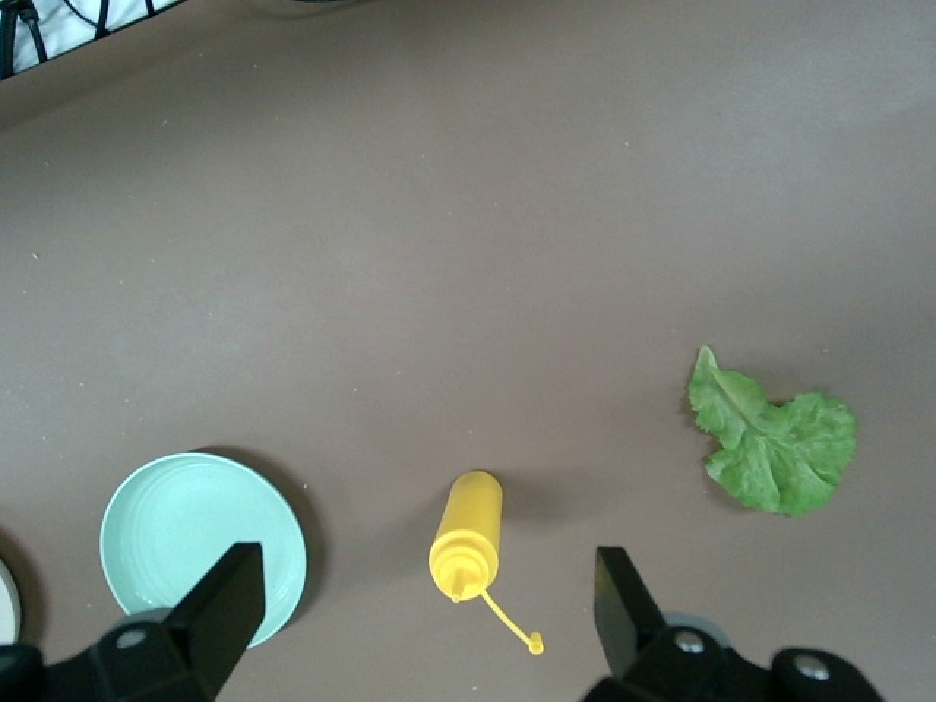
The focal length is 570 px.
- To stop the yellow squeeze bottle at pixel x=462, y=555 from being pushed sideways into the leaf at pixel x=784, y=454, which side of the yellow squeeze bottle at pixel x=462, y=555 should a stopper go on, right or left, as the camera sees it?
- right
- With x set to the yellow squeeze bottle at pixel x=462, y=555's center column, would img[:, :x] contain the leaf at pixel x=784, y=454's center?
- no
